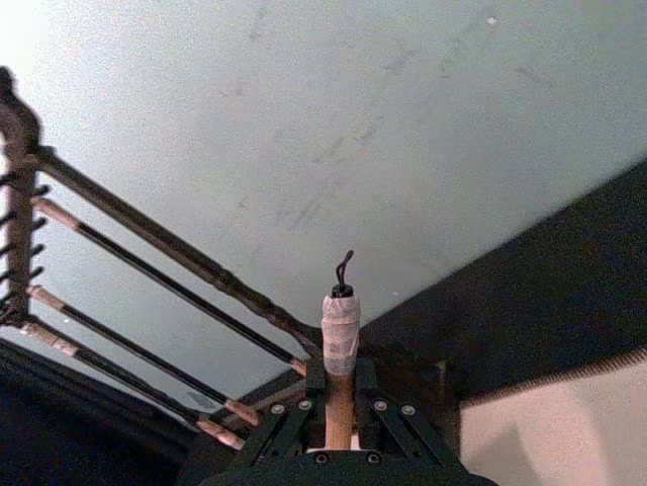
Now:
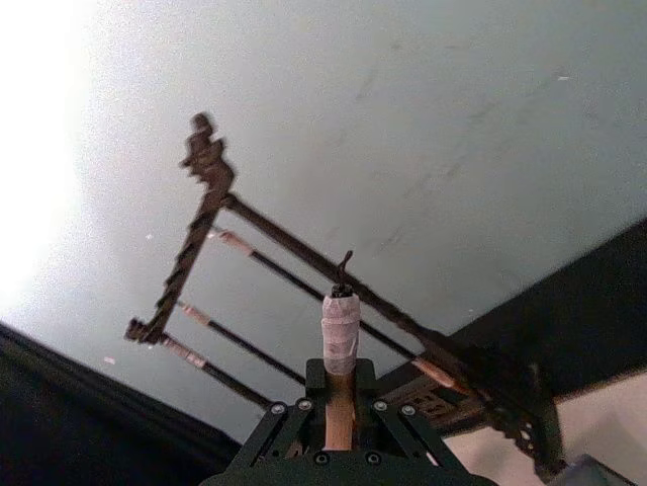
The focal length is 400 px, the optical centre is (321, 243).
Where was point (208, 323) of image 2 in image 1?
[62, 308]
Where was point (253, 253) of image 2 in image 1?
[80, 226]
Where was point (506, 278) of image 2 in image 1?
[432, 260]
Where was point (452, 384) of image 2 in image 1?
hidden
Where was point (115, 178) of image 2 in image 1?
out of view
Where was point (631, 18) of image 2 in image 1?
out of view
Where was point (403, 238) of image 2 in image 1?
[319, 211]
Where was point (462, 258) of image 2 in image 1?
[384, 236]
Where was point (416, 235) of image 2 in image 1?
[332, 208]
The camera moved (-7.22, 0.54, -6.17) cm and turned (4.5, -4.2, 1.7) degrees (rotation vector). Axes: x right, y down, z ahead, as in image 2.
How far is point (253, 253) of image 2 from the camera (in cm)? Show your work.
Same point in image 1: (80, 226)
Lens distortion: small
Corrected for the turn = (80, 226) rotated by (-4.5, 4.2, -1.7) degrees = (118, 264)
Shift in x = 118 − 253 = -135 px
Pixels from centre = 118 − 321 = -203 px
Depth = (focal length × move right − pixels from centre × move ahead) / shift = (400 × (-7.22) − (-203) × (-6.17)) / (-135) = (-2888 − 1252.51) / (-135) = -4140.51 / (-135) = 30.7 cm
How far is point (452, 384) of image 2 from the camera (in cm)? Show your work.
Same point in image 1: hidden, so can't triangulate
Estimated depth ≈ 31.9 cm
